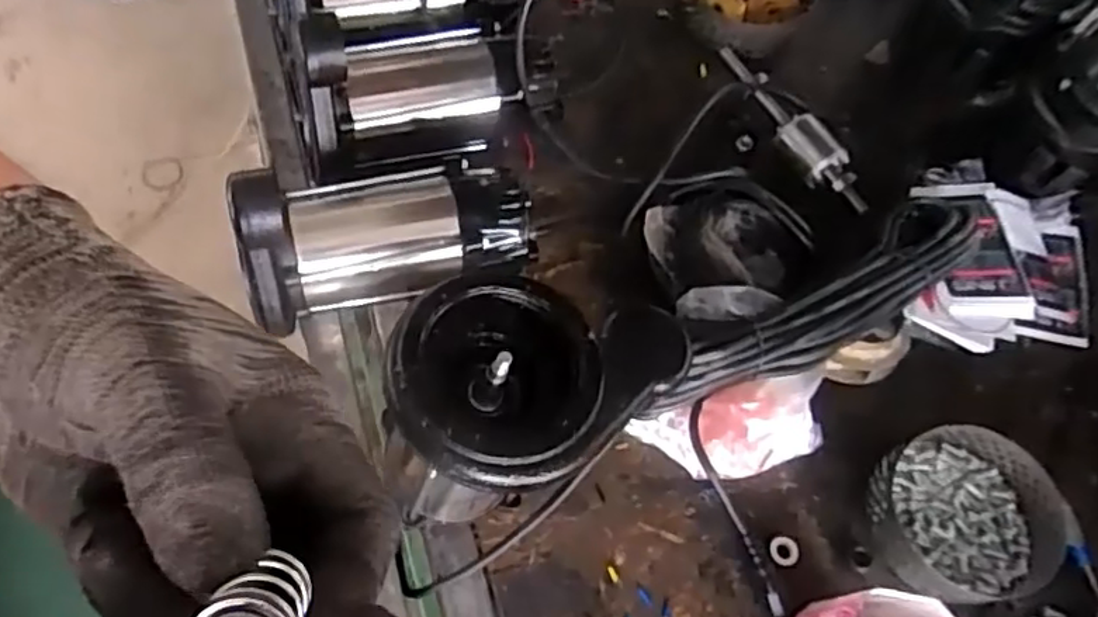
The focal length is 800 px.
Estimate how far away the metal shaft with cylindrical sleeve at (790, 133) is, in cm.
77.3
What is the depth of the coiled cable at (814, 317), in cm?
65.0
